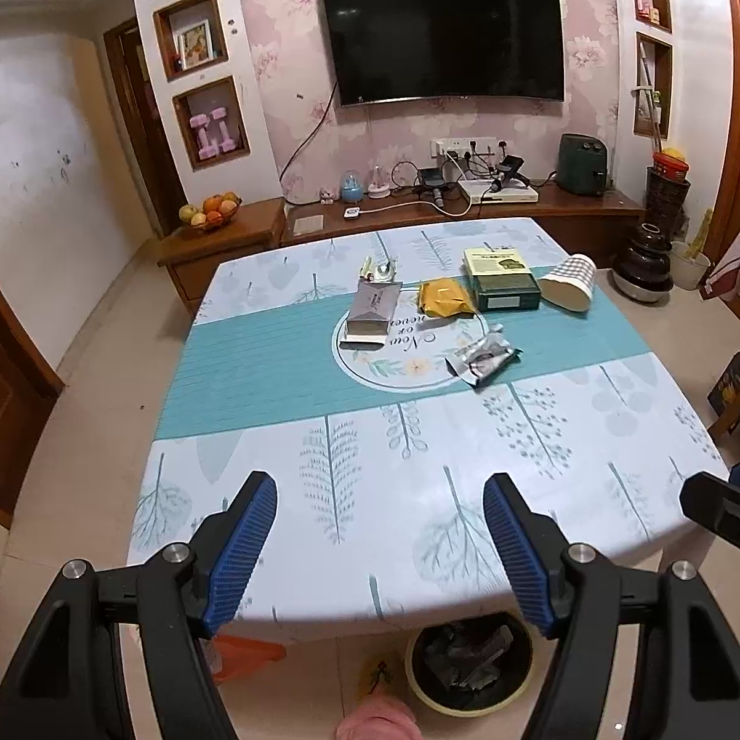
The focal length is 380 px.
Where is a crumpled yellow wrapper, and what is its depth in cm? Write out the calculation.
Pixel: (444, 296)
Edges: (417, 301), (468, 295)
Size in the image = sqrt((468 - 417)^2 + (301 - 295)^2) = 51 px
Actual size: about 7.4 cm
Distance from the camera = focal length * actual size / size in the image = 380 * 7.4 / 51 = 55.1 cm
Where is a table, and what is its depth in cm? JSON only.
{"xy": [330, 542], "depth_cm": 33.0}
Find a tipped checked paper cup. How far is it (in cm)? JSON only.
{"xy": [571, 282], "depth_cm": 48.7}
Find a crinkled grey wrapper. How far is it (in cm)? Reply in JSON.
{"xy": [481, 361], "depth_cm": 44.8}
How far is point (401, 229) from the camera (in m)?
0.739
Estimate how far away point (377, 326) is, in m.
0.511
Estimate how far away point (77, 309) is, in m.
1.836
